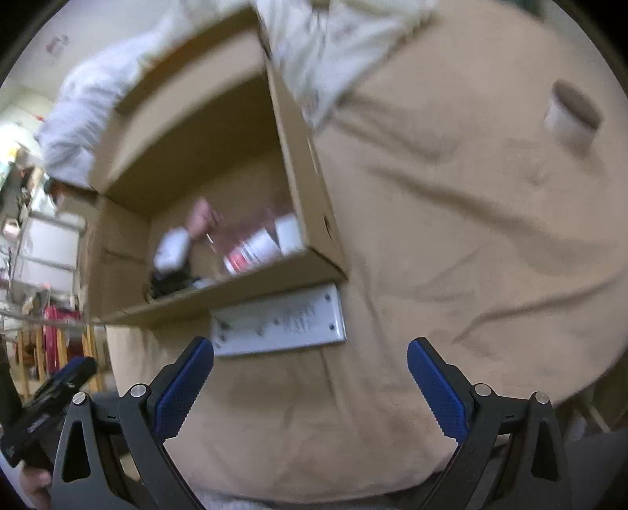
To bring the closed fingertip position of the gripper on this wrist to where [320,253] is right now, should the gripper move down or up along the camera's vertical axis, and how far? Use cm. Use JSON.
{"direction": "up", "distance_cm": 4.6}

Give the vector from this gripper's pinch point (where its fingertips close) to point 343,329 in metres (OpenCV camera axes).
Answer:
(0.022, 0.006, 0.045)

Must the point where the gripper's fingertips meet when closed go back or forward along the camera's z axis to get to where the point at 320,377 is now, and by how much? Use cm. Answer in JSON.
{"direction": "forward", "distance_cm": 5.1}

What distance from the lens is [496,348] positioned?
0.134 metres

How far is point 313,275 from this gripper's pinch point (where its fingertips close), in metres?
0.043

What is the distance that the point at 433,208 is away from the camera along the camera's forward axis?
0.174 meters

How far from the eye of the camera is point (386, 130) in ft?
0.666

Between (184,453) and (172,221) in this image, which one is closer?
(184,453)

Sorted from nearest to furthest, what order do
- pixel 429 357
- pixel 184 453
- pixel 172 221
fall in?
pixel 429 357, pixel 184 453, pixel 172 221

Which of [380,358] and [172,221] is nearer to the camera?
[380,358]

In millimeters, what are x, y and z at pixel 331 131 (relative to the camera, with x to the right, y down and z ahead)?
(20, -154, 232)

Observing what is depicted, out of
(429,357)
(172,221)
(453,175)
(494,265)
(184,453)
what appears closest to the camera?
(429,357)

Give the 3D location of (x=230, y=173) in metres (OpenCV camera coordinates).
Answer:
(-0.101, -0.121, 0.268)

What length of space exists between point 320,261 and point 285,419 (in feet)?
0.482

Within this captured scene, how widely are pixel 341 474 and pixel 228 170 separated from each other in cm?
34.8

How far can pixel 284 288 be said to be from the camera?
0.175 metres

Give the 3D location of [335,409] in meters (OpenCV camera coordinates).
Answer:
(0.018, 0.109, 0.170)

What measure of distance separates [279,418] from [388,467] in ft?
0.344

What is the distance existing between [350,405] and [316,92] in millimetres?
326

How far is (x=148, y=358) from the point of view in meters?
0.260

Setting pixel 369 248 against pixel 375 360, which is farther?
pixel 369 248

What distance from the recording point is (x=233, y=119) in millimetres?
199

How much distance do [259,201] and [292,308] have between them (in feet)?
0.410

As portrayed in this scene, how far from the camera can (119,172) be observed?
209mm

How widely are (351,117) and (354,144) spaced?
0.133 feet

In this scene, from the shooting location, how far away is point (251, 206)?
24.6 centimetres

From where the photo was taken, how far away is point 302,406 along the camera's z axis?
0.180 meters
